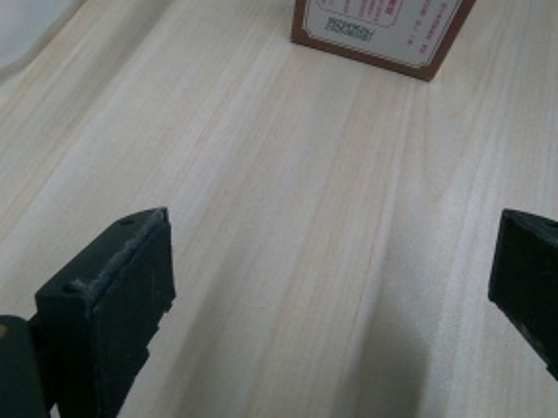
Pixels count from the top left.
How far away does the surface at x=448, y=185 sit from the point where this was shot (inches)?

5.8 in.

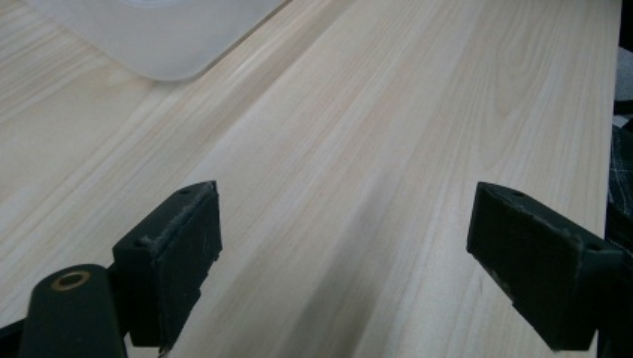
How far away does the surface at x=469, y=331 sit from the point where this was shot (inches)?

5.3 in.

